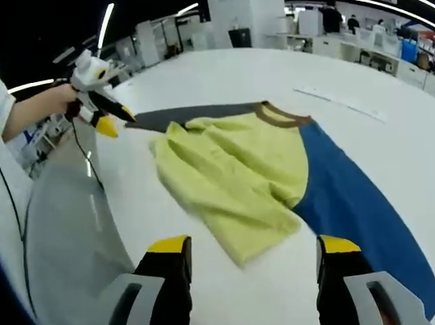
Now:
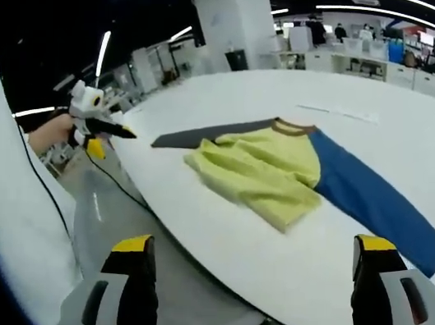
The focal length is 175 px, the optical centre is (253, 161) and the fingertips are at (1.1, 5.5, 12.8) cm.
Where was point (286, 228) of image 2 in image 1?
[244, 263]
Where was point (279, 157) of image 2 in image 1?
[256, 155]
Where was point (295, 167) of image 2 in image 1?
[274, 171]
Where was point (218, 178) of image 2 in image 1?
[171, 177]
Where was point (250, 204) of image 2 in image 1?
[205, 220]
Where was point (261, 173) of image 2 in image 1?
[226, 178]
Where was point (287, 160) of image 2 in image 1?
[265, 161]
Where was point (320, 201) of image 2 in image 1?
[298, 227]
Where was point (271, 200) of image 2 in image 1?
[232, 219]
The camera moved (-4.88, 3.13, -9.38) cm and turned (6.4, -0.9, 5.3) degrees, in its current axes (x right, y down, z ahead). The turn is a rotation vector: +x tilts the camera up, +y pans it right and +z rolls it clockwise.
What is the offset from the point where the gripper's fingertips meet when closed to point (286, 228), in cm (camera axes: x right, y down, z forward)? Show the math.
Match in image 1: (244, 263)
Lens distortion: too large to triangulate
Depth by eye ≈ 26.1 cm
Right of the camera ≈ 5.2 cm
Down from the camera ≈ 10.7 cm
From the fingertips = (right, down, depth) - fingertips = (5.2, 10.7, 26.1) - (1.1, 5.5, 12.8) = (4.1, 5.2, 13.3) cm
Between the fingers? no
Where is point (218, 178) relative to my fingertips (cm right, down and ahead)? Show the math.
Match in image 1: (171, 177)
Lens distortion: too large to triangulate
Depth by eye ≈ 34.9 cm
Right of the camera ≈ -7.2 cm
Down from the camera ≈ 3.4 cm
From the fingertips = (right, down, depth) - fingertips = (-7.2, 3.4, 34.9) - (1.1, 5.5, 12.8) = (-8.3, -2.1, 22.1) cm
Between the fingers? no
